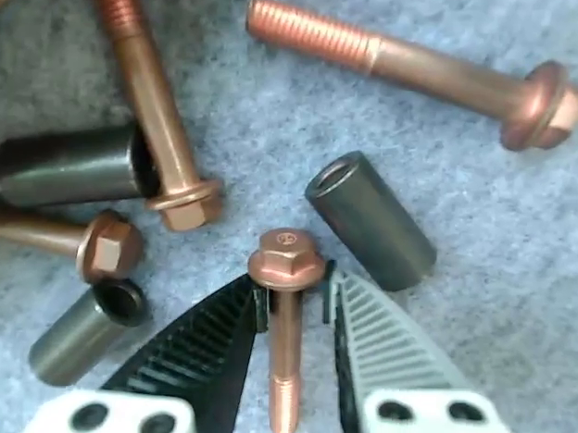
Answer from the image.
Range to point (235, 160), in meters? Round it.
0.10

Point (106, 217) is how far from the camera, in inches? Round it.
4

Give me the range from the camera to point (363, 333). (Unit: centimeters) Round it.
9

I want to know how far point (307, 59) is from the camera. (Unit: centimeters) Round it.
9

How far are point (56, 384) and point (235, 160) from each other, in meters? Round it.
0.08

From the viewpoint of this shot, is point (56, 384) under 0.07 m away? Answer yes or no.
No.

